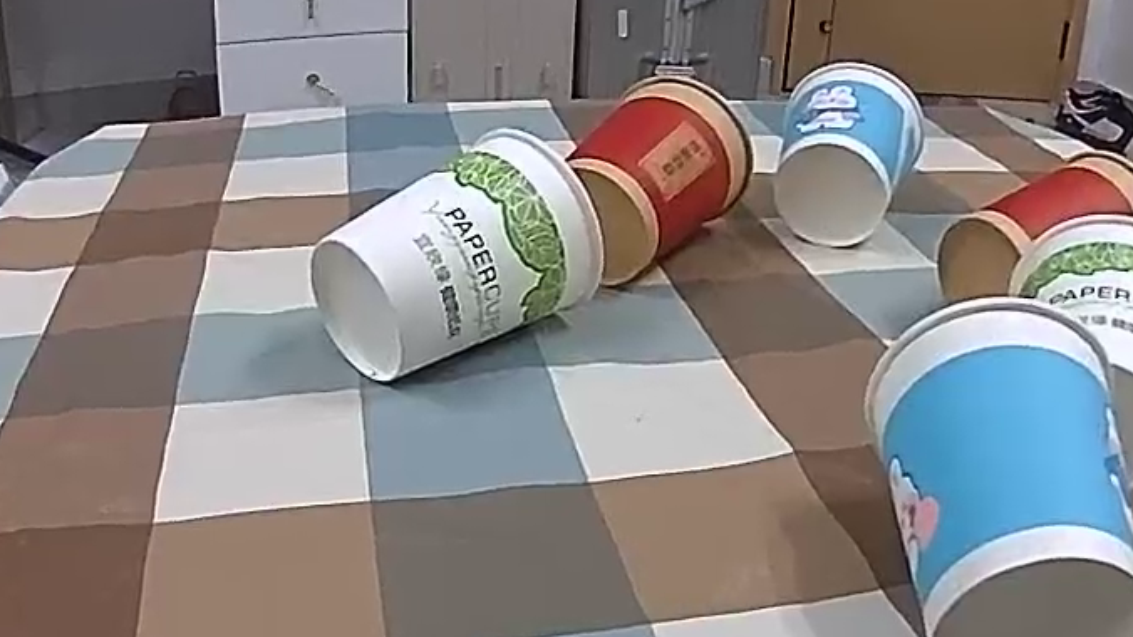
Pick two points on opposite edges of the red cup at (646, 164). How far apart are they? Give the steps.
Physical span ≈ 7.0 cm
Edges: (610, 114), (694, 231)
Apparent span = √((694 - 610)² + (231 - 114)²) = 144 px
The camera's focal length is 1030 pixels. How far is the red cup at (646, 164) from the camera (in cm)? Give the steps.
Distance = focal length × physical span / apparent span = 1030 × 7.0 / 144 = 50.1 cm
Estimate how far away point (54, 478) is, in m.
0.320
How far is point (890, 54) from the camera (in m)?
2.721
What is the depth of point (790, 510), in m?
0.340
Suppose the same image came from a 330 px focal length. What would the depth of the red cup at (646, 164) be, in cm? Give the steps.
Distance = focal length × physical span / apparent span = 330 × 7.0 / 144 = 16.0 cm
